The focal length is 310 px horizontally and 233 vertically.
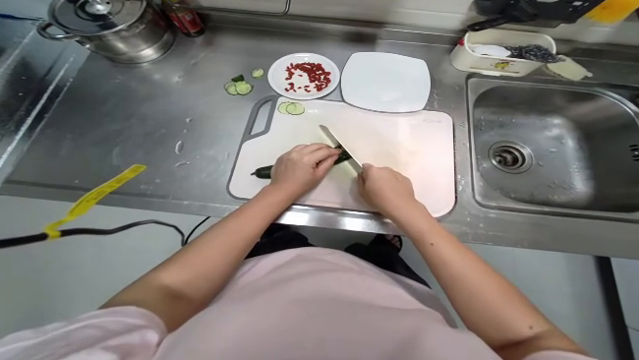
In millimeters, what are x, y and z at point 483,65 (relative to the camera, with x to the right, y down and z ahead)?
(342, -307, 580)

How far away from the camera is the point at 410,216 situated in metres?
0.427

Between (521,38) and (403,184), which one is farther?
(521,38)

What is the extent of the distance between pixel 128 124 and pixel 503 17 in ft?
2.423

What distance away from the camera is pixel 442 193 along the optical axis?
1.855 ft

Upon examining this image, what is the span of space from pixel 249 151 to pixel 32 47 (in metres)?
0.580

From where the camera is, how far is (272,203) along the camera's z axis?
47.5cm

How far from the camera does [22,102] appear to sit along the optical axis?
0.610 metres

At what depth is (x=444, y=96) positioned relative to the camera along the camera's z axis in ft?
1.997

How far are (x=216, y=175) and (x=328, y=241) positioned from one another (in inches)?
27.85

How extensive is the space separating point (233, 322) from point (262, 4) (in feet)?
2.145

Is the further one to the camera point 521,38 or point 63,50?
point 63,50

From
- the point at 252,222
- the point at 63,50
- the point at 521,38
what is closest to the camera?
the point at 252,222

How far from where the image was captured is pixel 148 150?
1.959 feet

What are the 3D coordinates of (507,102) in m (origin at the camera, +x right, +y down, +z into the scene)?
(0.467, -0.248, 0.723)

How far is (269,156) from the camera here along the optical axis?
0.567m

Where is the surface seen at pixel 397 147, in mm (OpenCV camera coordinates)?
(147, -79, 582)

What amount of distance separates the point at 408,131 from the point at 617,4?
1.440 ft

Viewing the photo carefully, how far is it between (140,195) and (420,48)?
66.9 centimetres

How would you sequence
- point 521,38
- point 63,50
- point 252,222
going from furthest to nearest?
point 63,50 → point 521,38 → point 252,222

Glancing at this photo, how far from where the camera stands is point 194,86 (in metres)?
0.623

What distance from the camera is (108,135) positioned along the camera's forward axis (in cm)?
60.9
